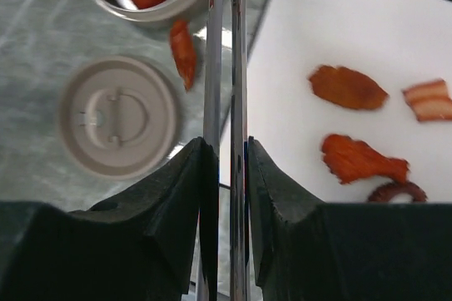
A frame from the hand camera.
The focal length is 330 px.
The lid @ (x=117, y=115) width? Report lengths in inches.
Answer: roughly 4 in
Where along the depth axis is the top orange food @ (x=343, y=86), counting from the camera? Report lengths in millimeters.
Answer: roughly 273 mm
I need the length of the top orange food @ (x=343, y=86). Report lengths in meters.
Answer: roughly 0.07 m
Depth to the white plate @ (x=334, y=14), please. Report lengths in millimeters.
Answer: roughly 279 mm
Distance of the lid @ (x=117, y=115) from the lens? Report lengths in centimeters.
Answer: roughly 30 cm
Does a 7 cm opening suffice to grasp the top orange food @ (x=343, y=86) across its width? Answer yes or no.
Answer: yes
